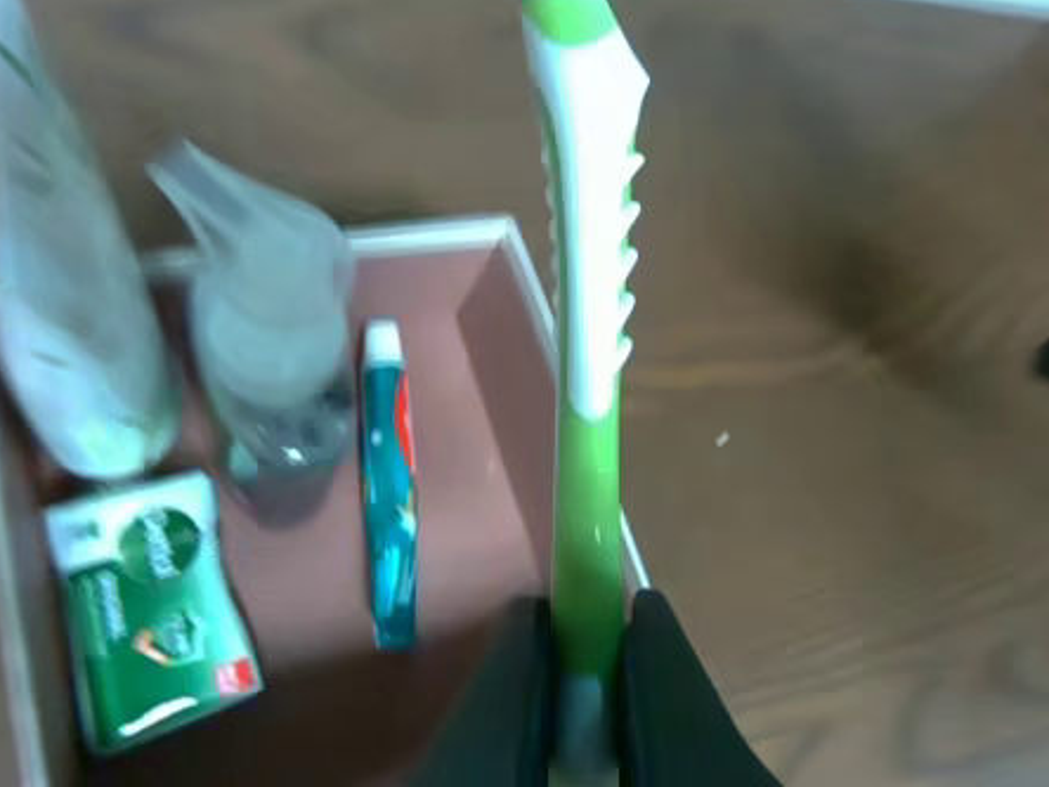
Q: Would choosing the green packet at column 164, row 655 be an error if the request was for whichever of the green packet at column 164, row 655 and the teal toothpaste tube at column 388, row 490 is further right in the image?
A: yes
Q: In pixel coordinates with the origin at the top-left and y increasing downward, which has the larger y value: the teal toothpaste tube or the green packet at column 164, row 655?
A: the green packet
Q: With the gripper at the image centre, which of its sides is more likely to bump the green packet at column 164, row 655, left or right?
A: left
